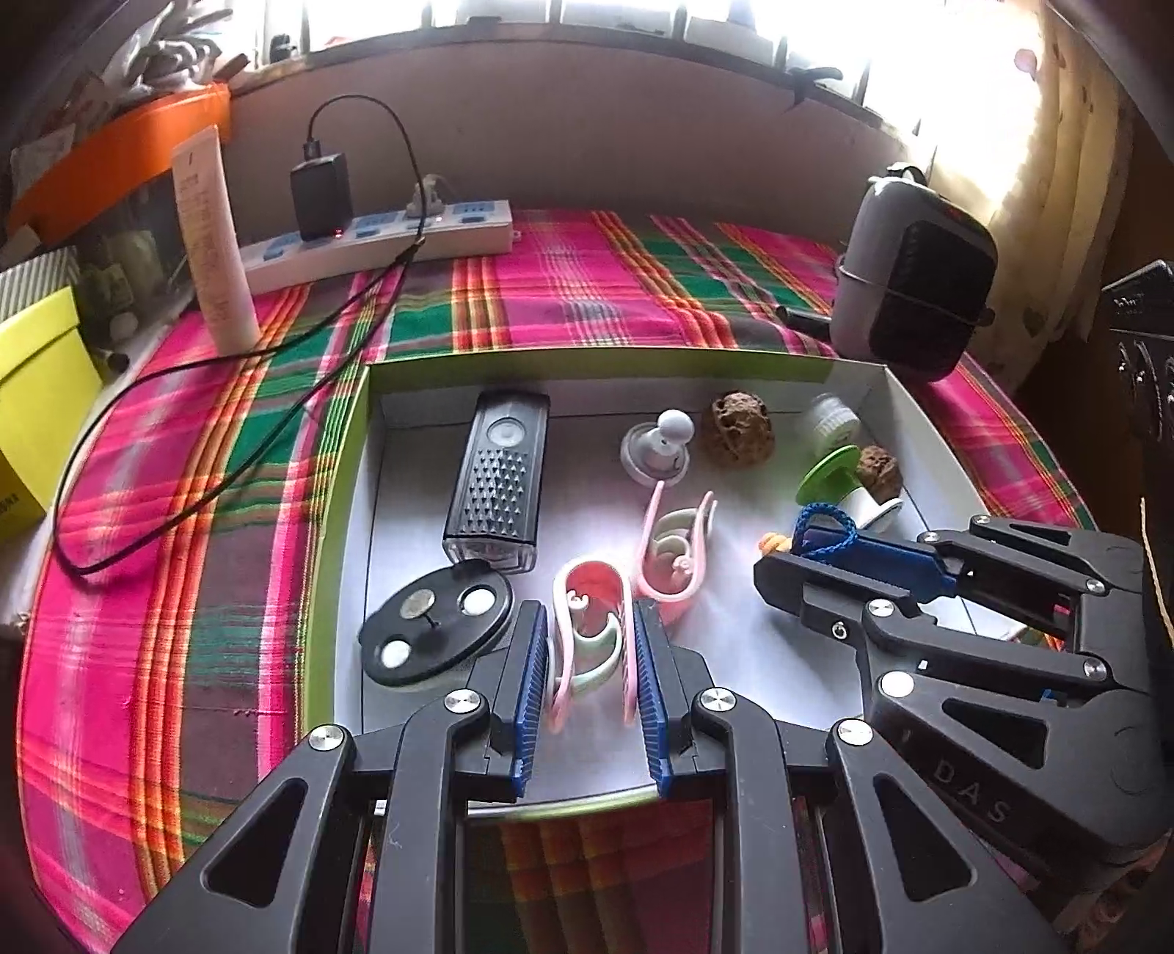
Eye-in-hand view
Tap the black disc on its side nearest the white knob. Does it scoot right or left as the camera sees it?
left
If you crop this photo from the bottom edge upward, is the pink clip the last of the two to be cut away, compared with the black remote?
no
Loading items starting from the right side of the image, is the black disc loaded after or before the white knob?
after
